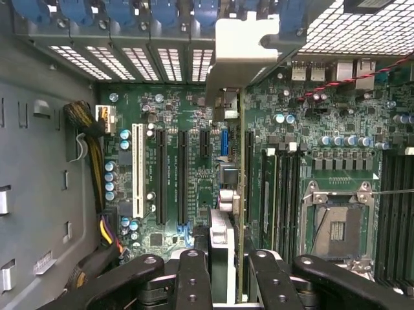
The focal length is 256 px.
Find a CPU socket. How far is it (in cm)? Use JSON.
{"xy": [336, 227], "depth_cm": 25.7}
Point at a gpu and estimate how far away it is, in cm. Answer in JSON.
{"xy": [240, 194], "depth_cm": 13.1}
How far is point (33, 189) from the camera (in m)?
0.145
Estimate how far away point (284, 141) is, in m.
0.245
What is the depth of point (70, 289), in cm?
17.9
